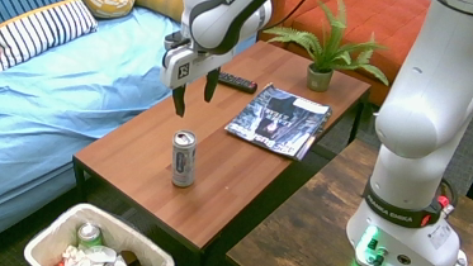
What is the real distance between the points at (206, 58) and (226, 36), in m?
0.21
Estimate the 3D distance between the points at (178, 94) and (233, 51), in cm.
16.1
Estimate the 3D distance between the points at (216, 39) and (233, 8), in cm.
6.5
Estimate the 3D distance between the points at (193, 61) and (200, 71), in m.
0.04
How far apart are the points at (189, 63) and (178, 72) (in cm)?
3.5
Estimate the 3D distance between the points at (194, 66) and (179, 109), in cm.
11.9
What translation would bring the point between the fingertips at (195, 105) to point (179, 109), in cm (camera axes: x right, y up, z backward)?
-3.8, -0.8, 3.4
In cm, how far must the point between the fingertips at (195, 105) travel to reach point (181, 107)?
5.9
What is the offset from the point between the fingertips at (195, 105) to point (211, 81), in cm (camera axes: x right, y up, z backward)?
3.4, 5.5, 1.1
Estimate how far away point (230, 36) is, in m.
0.86
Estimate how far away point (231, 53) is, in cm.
112.5
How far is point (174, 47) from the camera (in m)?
1.00
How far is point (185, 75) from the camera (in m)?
1.04
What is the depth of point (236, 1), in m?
0.82
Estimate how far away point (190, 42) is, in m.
1.02
